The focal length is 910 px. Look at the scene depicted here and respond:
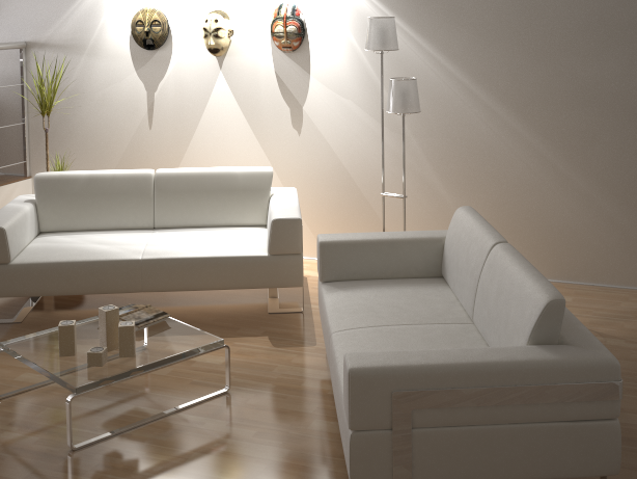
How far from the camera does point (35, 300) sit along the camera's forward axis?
5616 millimetres

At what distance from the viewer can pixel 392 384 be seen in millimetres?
3035

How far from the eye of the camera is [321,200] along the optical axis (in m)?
6.26

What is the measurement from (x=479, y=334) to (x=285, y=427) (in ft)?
2.92

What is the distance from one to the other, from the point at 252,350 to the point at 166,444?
1.01m

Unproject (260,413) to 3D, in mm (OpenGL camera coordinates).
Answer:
(-246, -726, -4105)

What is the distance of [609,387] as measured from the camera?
3.08m

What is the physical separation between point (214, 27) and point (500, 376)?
12.5 ft

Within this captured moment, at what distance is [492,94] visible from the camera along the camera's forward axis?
5.65 meters

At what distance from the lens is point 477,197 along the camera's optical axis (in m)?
5.85

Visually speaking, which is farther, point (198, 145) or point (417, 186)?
point (198, 145)

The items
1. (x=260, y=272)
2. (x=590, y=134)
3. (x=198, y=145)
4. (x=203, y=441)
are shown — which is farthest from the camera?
(x=198, y=145)

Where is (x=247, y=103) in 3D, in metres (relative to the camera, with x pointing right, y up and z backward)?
(-0.50, 0.94, -6.30)

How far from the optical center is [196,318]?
5275 millimetres

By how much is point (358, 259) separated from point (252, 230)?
3.82 ft

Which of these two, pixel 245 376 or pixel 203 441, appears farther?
pixel 245 376

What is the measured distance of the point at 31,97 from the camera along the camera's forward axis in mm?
6966

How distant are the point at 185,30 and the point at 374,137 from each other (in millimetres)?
1582

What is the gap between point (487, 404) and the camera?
3066mm

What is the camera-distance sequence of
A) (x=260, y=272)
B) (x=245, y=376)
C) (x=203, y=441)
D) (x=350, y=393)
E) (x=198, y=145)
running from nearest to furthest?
(x=350, y=393), (x=203, y=441), (x=245, y=376), (x=260, y=272), (x=198, y=145)

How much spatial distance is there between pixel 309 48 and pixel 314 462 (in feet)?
10.3

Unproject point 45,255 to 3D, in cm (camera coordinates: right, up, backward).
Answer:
(-150, -8, -512)

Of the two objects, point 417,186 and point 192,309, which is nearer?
point 192,309
